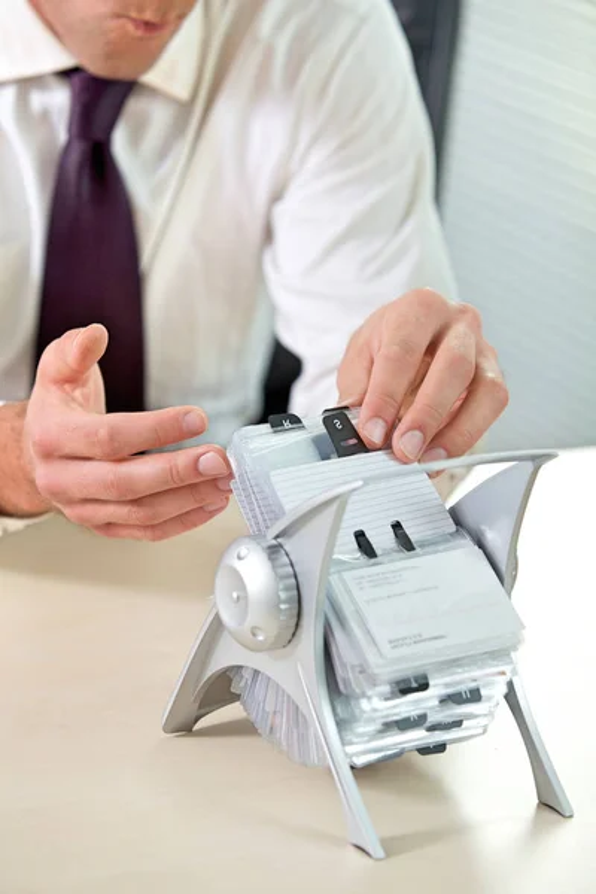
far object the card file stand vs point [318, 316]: Point [318, 316]
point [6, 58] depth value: 1.4 m
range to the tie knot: 1.4 m
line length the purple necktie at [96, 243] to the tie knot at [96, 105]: 0.1 m
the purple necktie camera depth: 1.4 m
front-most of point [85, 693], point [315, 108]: Point [85, 693]
